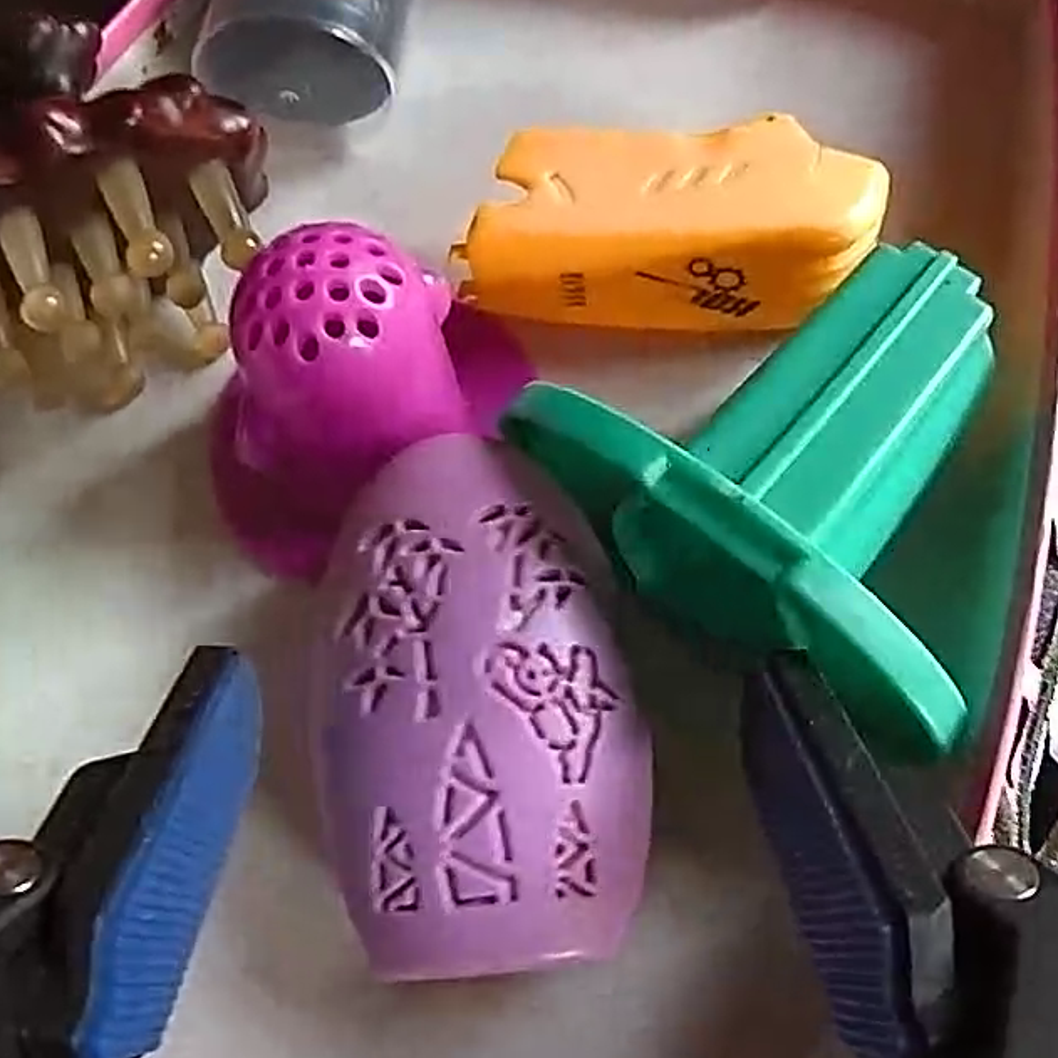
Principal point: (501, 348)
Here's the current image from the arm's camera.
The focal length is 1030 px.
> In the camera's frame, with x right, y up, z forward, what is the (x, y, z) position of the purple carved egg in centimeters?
[-0.2, -4.0, 11.4]
